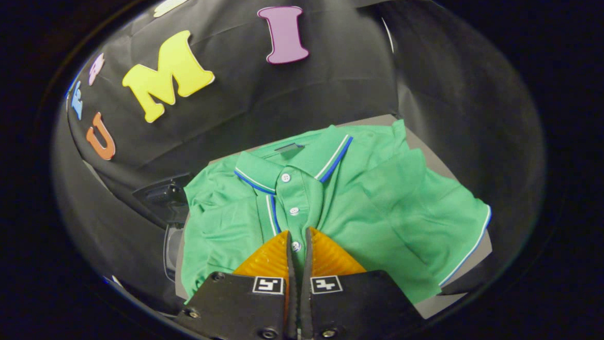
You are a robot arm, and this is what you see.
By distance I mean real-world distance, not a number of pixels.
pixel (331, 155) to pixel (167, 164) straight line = 82.1 centimeters
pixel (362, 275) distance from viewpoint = 6.6 centimeters
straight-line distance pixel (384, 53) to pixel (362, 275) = 69.9 centimeters
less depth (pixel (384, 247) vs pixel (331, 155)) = pixel (384, 247)
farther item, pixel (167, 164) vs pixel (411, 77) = pixel (167, 164)
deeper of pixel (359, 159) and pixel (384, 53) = pixel (384, 53)
